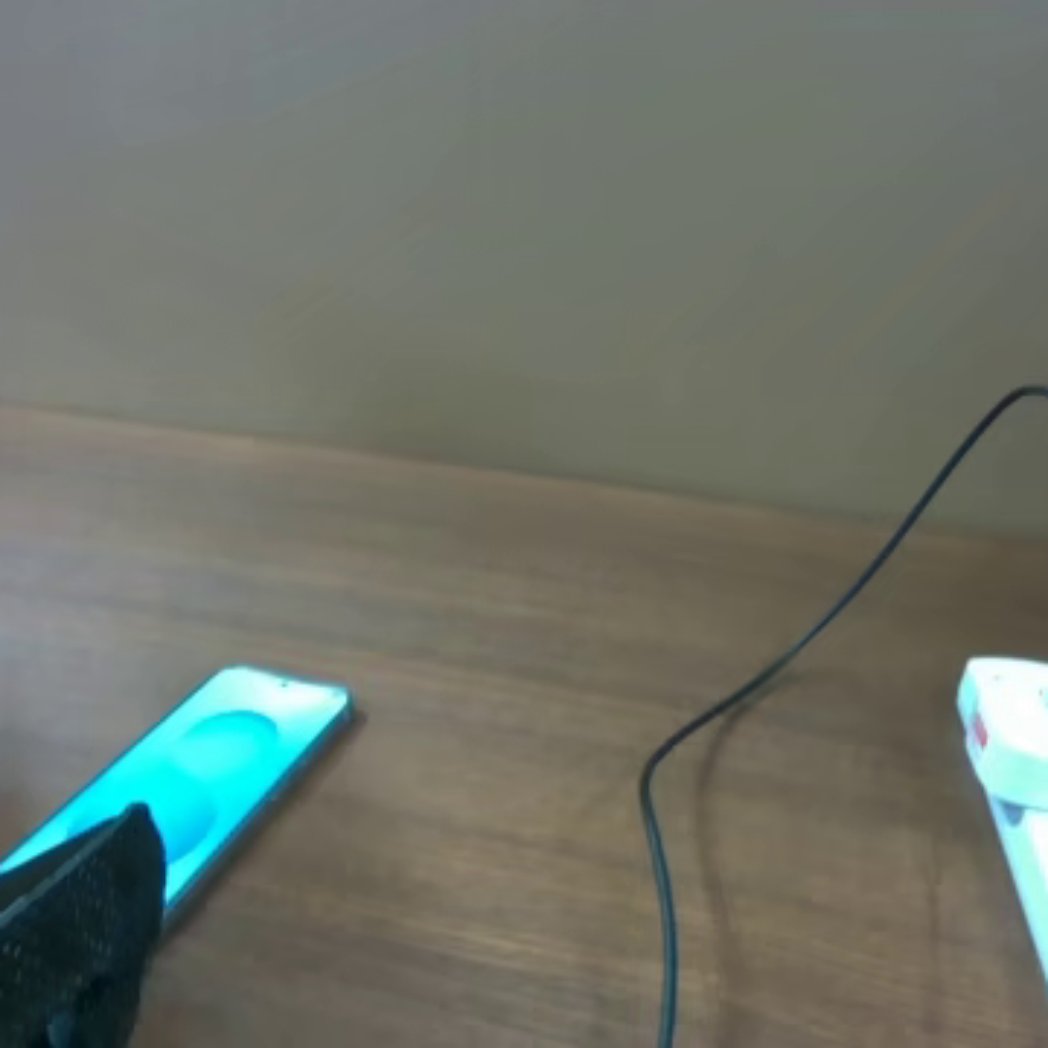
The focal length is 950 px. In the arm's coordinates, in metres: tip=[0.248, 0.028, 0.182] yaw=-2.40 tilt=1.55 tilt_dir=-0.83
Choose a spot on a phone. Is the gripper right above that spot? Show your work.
Phone: pixel (213, 761)
Where the gripper would land: below the picture
Error right in the picture: about -0.150 m
Error up in the picture: about 0.223 m
Picture right, in the arm's axes = (cos(yaw), sin(yaw)) = (cos(-2.40), sin(-2.40)) = (-0.737, -0.675)
Picture up, in the arm's axes = (-sin(yaw), cos(yaw)) = (0.675, -0.737)
Move = error right * picture right + error up * picture up = -0.150 * (-0.737, -0.675) + 0.223 * (0.675, -0.737) = (0.261, -0.063) m
New position = tip + move = (0.248, 0.028) + (0.261, -0.063) = (0.509, -0.035) m
Length of the move = sqrt(0.261^2 + (-0.063)^2) = 0.268 m
Lined up (within 0.02 m)? 0.268 >= 0.02, so no
